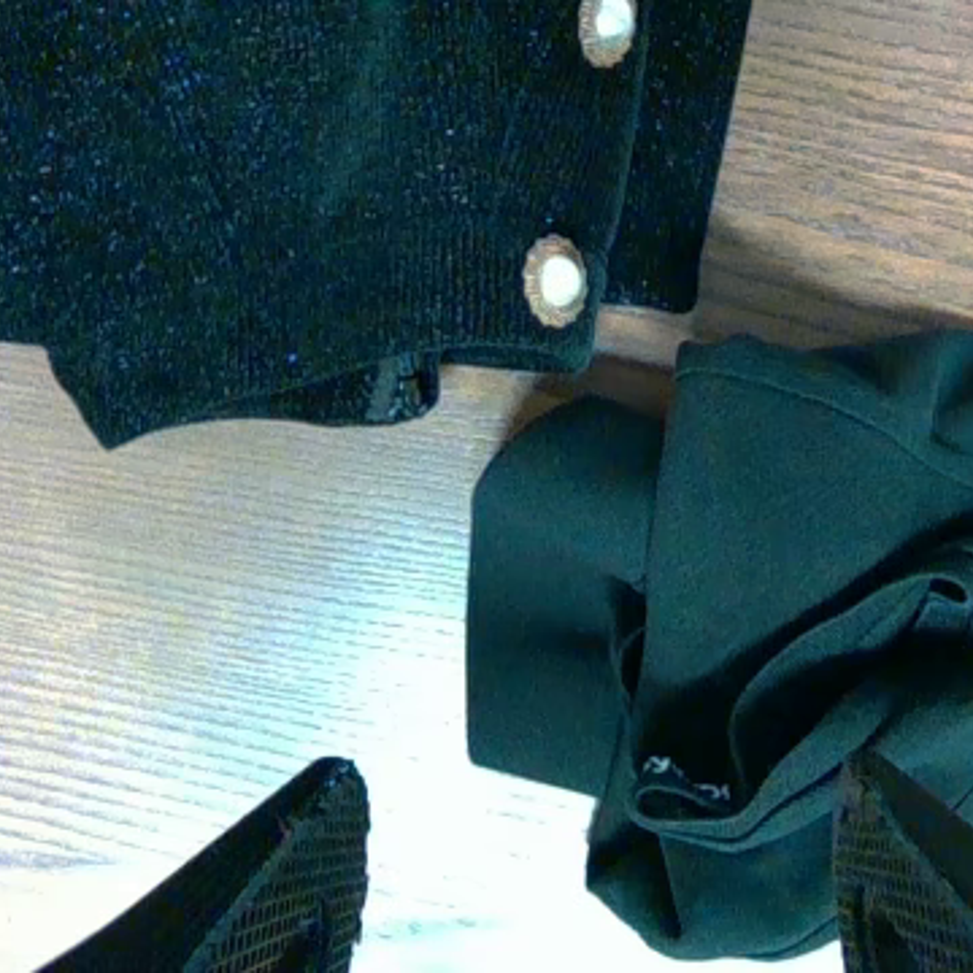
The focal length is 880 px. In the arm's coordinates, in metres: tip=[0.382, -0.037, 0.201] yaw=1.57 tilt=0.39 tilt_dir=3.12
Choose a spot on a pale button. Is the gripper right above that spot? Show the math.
Pale button: pixel (552, 260)
Where the gripper would land: (572, 560)
Gap right in the picture ≈ -0.006 m
Gap up in the picture ≈ 0.083 m
Picture right, in the arm's axes = (cos(yaw), sin(yaw)) = (cos(1.57), sin(1.57)) = (0.001, 1.000)
Picture up, in the arm's axes = (-sin(yaw), cos(yaw)) = (-1.000, 0.001)
Move = gap right · picture right + gap up · picture up = -0.006 · (0.001, 1.000) + 0.083 · (-1.000, 0.001) = (-0.083, -0.006) m
Goal = tip + move = (0.382, -0.037) + (-0.083, -0.006) = (0.299, -0.043) m
Distance to move = √((-0.083)² + (-0.006)²) = 0.083 m
Lined up (within 0.02 m)? 0.083 ≥ 0.02, so no
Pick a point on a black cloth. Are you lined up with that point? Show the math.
Black cloth: pixel (209, 193)
Where the gripper would land: (572, 560)
Gap right in the picture ≈ -0.104 m
Gap up in the picture ≈ 0.106 m
Picture right, in the arm's axes = (cos(yaw), sin(yaw)) = (cos(1.57), sin(1.57)) = (0.001, 1.000)
Picture up, in the arm's axes = (-sin(yaw), cos(yaw)) = (-1.000, 0.001)
Move = gap right · picture right + gap up · picture up = -0.104 · (0.001, 1.000) + 0.106 · (-1.000, 0.001) = (-0.106, -0.104) m
Goal = tip + move = (0.382, -0.037) + (-0.106, -0.104) = (0.276, -0.141) m
Distance to move = √((-0.106)² + (-0.104)²) = 0.148 m
Lined up (within 0.02 m)? 0.148 ≥ 0.02, so no
